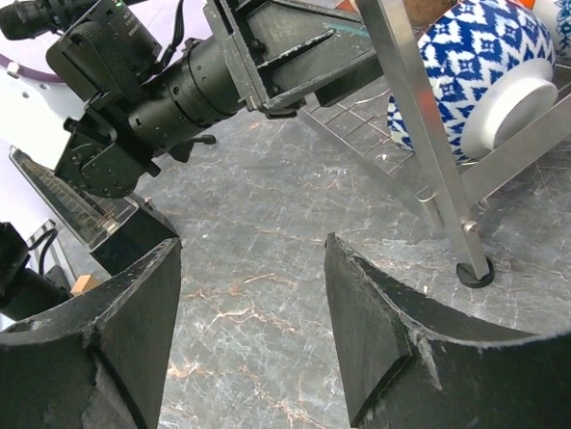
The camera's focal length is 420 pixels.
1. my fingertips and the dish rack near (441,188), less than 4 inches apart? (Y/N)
N
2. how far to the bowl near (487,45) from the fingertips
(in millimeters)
184 millimeters
